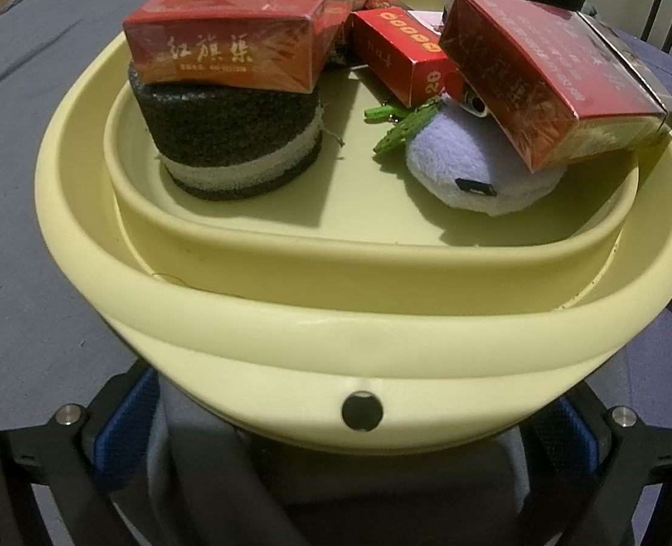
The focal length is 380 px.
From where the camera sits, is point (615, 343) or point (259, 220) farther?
point (259, 220)

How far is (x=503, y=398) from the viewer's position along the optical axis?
0.209 feet

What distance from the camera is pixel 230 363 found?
0.067m

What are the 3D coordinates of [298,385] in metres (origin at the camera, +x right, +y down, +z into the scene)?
(-0.007, 0.020, 0.065)

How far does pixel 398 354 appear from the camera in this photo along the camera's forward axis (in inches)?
2.50

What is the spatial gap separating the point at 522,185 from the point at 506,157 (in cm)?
1.0

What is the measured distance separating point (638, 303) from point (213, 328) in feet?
0.301

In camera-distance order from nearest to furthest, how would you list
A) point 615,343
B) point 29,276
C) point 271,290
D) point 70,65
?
point 615,343, point 271,290, point 29,276, point 70,65

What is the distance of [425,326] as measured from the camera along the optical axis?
0.209 feet

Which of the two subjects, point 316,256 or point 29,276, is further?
point 29,276

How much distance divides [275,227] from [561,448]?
110 millimetres

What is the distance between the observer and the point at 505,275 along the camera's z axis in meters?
0.082

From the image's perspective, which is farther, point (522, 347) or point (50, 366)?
point (50, 366)

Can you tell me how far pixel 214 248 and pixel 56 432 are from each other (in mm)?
65

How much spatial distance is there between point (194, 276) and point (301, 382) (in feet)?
0.144

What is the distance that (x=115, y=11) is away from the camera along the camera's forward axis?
8.96 inches

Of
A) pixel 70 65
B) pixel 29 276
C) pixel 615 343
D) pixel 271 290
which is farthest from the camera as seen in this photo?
pixel 70 65

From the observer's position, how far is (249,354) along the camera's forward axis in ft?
0.217

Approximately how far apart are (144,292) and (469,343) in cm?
6.5

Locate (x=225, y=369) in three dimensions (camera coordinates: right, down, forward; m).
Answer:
(-0.021, 0.018, 0.067)

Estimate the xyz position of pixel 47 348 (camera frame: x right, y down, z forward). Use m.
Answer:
(-0.104, 0.031, 0.104)

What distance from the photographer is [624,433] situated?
0.215ft

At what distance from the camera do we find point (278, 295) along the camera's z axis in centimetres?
8.8
